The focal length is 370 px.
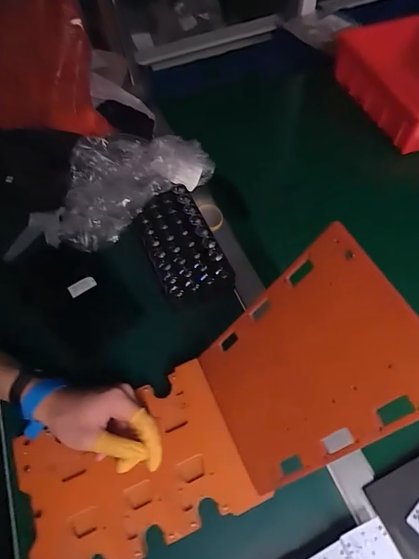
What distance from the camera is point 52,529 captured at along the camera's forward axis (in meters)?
0.37

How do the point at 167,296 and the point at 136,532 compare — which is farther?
the point at 167,296

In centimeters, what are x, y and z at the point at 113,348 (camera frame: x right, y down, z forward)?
(-13.1, 9.4, 50.2)

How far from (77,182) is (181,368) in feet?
1.06

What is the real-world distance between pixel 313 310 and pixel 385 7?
3.292 ft

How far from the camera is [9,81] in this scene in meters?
0.66

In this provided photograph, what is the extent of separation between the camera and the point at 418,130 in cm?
62.0

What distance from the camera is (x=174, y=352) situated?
1.630 feet

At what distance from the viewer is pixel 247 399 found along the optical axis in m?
0.40

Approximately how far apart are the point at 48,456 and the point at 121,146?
1.397ft

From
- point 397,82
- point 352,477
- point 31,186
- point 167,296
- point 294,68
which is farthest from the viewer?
point 294,68

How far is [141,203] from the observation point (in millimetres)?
546

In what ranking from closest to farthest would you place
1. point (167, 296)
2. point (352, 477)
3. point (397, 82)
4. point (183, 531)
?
point (183, 531), point (352, 477), point (167, 296), point (397, 82)

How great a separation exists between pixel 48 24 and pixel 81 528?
2.115 feet

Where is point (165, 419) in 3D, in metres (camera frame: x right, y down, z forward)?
(-0.051, 0.164, 0.431)

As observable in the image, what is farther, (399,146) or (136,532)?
(399,146)

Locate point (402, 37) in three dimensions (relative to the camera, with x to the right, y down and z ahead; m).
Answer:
(0.361, -0.452, 0.690)

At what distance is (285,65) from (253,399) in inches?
30.33

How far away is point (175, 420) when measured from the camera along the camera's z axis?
1.408 feet

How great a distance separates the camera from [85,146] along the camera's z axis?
529 millimetres

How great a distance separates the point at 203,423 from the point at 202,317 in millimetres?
140

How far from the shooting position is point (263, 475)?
0.37 meters
